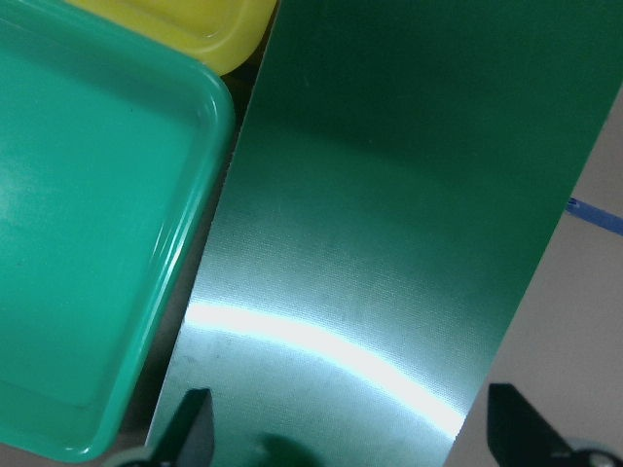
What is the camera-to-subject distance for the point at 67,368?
0.937 feet

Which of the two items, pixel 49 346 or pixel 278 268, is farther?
pixel 49 346

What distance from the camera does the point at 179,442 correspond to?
0.113 meters

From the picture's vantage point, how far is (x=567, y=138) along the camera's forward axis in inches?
7.90

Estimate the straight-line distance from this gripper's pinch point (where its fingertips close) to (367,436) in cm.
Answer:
8.8

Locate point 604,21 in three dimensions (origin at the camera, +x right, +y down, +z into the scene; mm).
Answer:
(123, -89, 189)

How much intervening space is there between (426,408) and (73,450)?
0.700ft

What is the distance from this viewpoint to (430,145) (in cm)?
19.9

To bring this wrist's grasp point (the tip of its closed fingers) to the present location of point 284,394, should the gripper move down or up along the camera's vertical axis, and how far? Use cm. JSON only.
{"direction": "down", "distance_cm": 2.3}

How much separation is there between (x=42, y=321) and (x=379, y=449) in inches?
8.37

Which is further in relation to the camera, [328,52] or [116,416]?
[116,416]

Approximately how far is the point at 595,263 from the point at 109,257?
304 millimetres

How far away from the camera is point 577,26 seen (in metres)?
0.190

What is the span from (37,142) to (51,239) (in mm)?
56

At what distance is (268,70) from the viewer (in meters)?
0.188

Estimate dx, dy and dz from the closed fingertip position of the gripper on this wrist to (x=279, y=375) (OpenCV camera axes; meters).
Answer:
(-0.028, 0.012, 0.063)

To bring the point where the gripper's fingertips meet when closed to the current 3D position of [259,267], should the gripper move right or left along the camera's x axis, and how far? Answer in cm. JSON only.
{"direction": "left", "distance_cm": 3.7}

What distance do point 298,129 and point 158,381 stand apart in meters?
0.196

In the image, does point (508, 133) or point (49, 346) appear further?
point (49, 346)

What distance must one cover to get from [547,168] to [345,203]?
0.304 ft

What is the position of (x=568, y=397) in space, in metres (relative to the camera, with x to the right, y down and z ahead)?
(0.178, 0.115, 0.315)

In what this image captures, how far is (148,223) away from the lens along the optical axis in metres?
0.265

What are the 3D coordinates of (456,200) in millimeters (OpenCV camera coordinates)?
(65, -15, 206)

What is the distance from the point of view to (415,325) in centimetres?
21.9

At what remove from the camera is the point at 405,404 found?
9.03 inches

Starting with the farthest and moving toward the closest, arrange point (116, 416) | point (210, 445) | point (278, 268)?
1. point (116, 416)
2. point (278, 268)
3. point (210, 445)

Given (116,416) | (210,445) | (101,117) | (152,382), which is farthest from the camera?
(152,382)
